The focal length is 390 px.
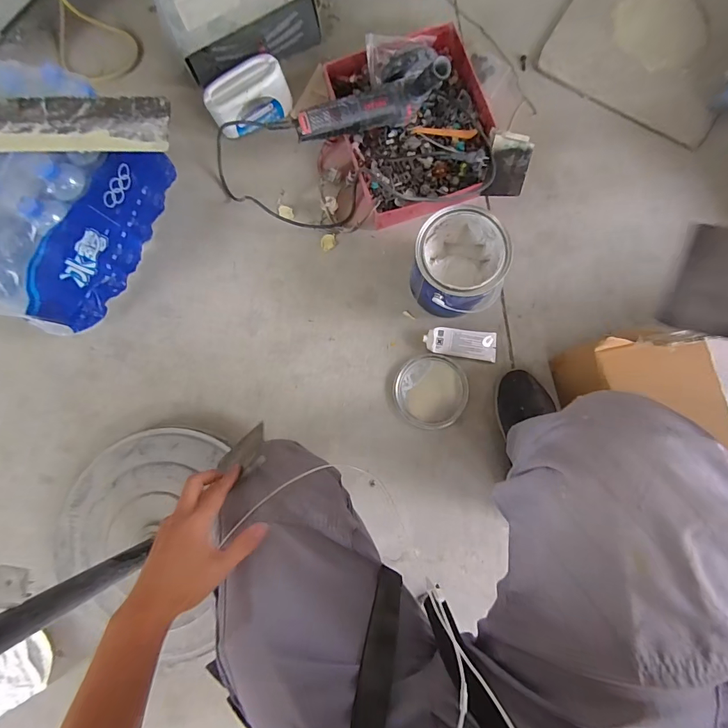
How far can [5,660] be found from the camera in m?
0.697

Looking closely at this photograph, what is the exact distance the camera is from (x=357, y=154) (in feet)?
2.531

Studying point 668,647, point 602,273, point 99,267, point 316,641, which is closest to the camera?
point 668,647

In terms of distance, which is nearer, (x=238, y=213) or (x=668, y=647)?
(x=668, y=647)

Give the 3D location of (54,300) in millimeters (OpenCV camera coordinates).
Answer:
(-517, -106, 650)

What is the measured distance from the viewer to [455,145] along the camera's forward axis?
760 millimetres

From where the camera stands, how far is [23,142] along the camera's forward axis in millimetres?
583

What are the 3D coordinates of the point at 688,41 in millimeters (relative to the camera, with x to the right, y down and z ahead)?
(656, -650, 785)

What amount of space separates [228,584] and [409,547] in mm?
375

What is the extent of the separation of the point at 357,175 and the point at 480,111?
0.877 feet

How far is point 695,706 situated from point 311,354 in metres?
0.644

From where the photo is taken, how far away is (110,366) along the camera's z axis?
0.778 metres

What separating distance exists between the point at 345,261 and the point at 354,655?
62.8cm

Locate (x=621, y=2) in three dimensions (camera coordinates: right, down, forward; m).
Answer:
(0.531, -0.747, 0.802)

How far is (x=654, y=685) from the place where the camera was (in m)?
0.251

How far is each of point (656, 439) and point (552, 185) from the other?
0.688 metres

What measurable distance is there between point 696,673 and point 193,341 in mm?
796

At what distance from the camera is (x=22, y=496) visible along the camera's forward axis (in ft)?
2.418

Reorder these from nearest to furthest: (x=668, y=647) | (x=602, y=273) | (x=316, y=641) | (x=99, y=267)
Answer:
(x=668, y=647)
(x=316, y=641)
(x=99, y=267)
(x=602, y=273)

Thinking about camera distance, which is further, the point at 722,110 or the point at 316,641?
the point at 722,110

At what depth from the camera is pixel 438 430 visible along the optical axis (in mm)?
729

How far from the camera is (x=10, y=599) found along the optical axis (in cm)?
41.4
